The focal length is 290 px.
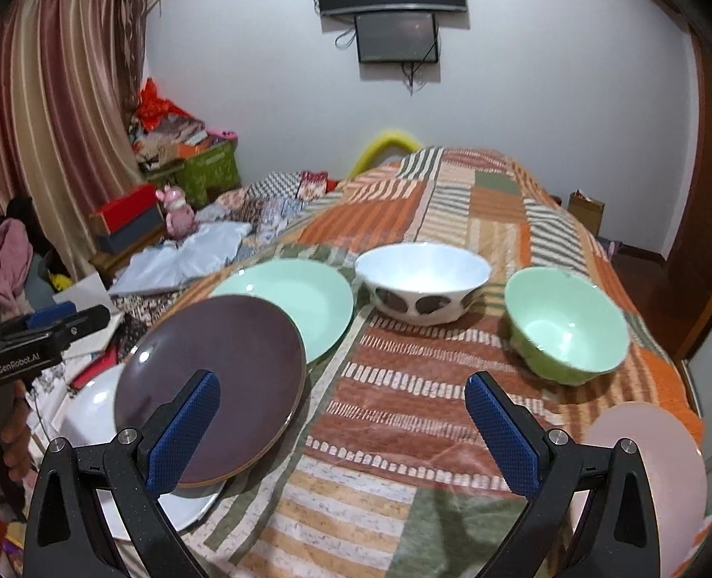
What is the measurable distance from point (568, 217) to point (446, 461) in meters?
0.582

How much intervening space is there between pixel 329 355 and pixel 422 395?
0.092 metres

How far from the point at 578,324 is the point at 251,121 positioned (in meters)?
1.858

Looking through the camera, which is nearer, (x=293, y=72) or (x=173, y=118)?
(x=293, y=72)

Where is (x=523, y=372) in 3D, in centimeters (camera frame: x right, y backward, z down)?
(15.2, -22.6, 7.4)

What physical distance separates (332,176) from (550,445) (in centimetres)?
175.6

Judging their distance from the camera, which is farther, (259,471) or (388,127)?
(388,127)

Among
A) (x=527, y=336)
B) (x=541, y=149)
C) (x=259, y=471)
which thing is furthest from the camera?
(x=541, y=149)

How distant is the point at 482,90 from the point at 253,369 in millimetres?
1593

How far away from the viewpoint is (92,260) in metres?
0.836

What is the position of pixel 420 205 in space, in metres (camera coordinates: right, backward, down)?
(0.121, -0.523, -0.155)

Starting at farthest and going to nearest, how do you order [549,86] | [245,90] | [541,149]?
1. [245,90]
2. [541,149]
3. [549,86]

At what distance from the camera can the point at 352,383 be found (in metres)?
0.230

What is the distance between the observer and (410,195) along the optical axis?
1.789ft

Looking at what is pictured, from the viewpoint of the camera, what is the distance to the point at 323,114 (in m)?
1.417

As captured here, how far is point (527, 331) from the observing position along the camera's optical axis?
0.268 meters

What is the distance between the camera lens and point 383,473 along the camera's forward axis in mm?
168

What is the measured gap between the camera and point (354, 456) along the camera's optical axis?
0.590 ft

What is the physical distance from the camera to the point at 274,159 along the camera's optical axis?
164.6 cm

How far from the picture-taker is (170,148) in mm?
1196

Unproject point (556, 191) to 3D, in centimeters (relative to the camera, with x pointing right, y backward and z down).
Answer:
(117.4, -135.2, -57.3)

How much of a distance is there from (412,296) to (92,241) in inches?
67.24

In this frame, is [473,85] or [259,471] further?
[473,85]
